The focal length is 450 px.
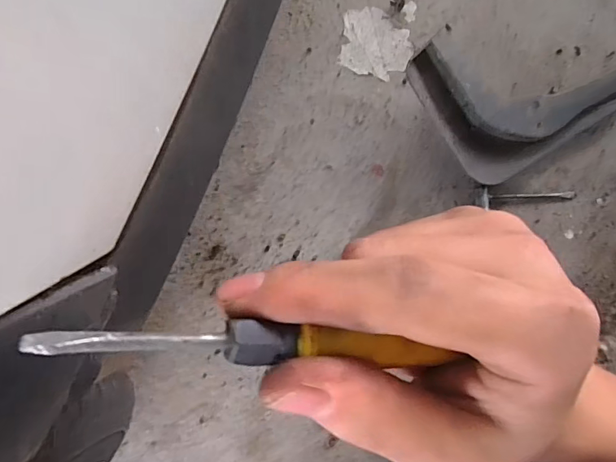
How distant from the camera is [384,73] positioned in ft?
1.959

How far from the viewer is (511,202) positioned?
0.591 meters

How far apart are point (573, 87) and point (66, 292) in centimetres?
65.0

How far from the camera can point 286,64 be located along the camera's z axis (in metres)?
0.604

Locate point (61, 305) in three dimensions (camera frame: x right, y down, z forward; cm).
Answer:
(-6.1, 1.8, 11.6)

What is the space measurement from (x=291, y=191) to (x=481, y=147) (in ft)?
0.841

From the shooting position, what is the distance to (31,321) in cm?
10.7

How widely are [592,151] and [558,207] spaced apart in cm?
9.0

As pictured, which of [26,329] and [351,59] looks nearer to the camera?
[26,329]

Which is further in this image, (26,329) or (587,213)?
(587,213)

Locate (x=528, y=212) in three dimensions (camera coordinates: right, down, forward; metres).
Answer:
(0.304, -0.027, 0.589)

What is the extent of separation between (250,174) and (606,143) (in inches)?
19.25

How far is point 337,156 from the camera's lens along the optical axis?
1.974ft

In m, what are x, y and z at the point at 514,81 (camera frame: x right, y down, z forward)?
(0.290, -0.209, 0.595)

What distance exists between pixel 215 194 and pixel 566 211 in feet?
1.563

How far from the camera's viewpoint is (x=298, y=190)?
1.974 ft

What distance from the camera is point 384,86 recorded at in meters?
0.600

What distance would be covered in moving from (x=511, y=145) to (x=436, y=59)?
152 mm

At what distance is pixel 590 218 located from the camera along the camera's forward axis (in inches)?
23.12

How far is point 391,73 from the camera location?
595 mm

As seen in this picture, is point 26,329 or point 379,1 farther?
point 379,1
